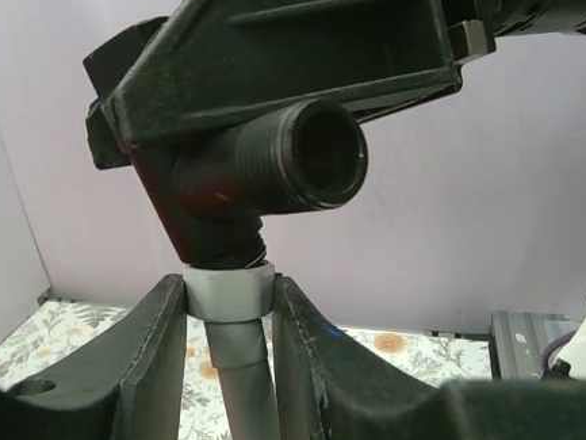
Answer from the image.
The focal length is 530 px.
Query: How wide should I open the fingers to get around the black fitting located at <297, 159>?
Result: approx. 1.9 cm
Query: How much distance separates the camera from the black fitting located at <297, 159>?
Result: approx. 9.2 cm
